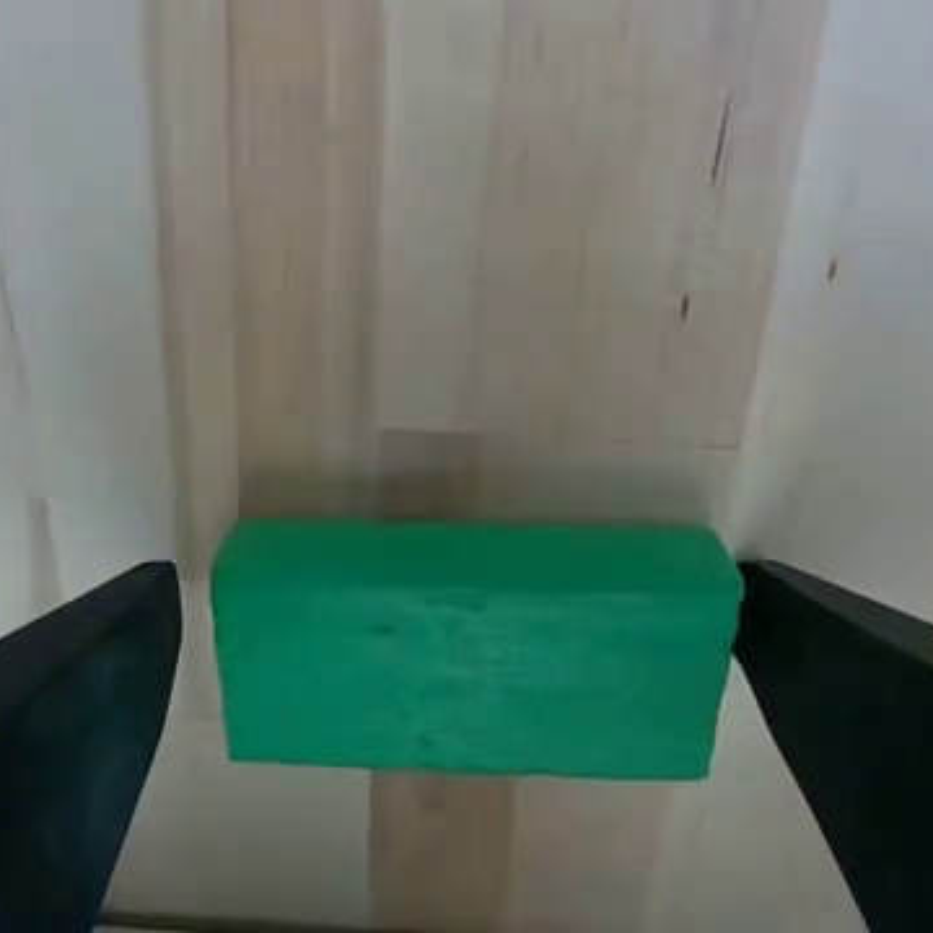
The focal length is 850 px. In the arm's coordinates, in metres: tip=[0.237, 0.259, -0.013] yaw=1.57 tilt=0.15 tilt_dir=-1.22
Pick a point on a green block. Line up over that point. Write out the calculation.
Green block: at (467, 646)
Spot straight below the gripper: (481, 603)
Offset right in the image ~ -0.001 m
Offset up in the image ~ 0.005 m (measured in the arm's xy plane; from this camera angle, the point appears below the landing spot)
Image right, in the arm's axes = (cos(yaw), sin(yaw)) = (cos(1.57), sin(1.57)) = (0.001, 1.000)
Image up, in the arm's axes = (-sin(yaw), cos(yaw)) = (-1.000, 0.001)
Move = offset right * image right + offset up * image up = -0.001 * (0.001, 1.000) + 0.005 * (-1.000, 0.001) = (-0.005, -0.001) m
Goal = tip + move = (0.237, 0.259) + (-0.005, -0.001) = (0.232, 0.258) m
Distance to move = sqrt((-0.005)**2 + (-0.001)**2) = 0.005 m
Lined up before moving (within 0.02 m)? 0.005 < 0.02, so yes
